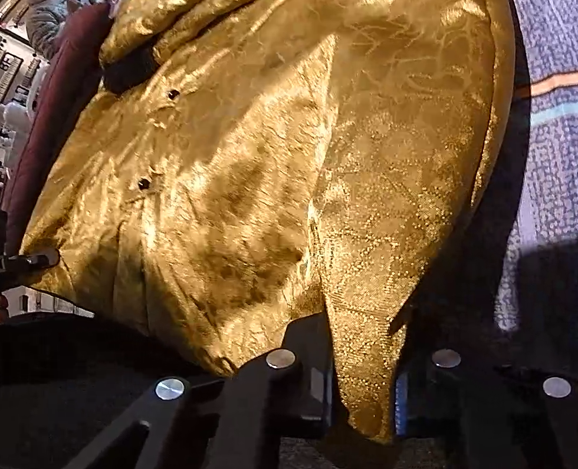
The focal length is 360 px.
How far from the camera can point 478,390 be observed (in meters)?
0.064

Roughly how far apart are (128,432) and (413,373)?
0.066 metres

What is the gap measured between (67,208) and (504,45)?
440mm

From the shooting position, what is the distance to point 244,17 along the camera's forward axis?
250 millimetres

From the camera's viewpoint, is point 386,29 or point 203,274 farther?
point 203,274

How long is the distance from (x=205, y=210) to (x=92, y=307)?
191 millimetres

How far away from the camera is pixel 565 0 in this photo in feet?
0.316

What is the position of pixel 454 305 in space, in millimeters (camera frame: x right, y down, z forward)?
(62, 29, 127)

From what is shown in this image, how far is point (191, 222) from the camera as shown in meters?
0.204

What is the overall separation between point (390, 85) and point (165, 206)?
16.5 cm

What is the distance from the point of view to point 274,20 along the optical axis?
210 mm

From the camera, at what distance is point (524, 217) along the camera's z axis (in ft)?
0.359

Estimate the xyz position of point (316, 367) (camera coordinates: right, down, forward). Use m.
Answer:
(0.006, 0.032, 0.084)

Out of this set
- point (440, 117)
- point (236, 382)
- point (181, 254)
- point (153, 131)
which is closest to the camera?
point (236, 382)

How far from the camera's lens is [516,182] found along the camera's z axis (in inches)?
4.44

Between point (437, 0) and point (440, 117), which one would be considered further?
point (437, 0)

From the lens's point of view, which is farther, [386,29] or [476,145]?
[386,29]

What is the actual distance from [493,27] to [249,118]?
0.127 metres

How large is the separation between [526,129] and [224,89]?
17.9 cm

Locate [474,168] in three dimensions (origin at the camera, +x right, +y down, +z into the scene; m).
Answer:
(0.053, -0.019, 0.093)

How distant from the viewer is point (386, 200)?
3.75 inches

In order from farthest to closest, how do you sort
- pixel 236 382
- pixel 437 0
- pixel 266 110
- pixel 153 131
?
pixel 153 131 → pixel 266 110 → pixel 437 0 → pixel 236 382

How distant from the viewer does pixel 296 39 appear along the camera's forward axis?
184mm
